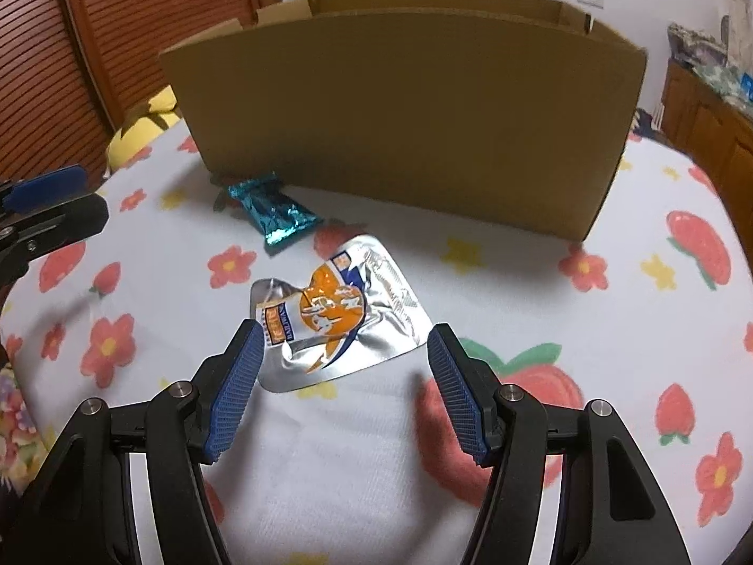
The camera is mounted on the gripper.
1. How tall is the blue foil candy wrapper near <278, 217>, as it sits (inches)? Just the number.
0.7
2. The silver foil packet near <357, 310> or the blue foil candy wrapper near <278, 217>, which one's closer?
silver foil packet
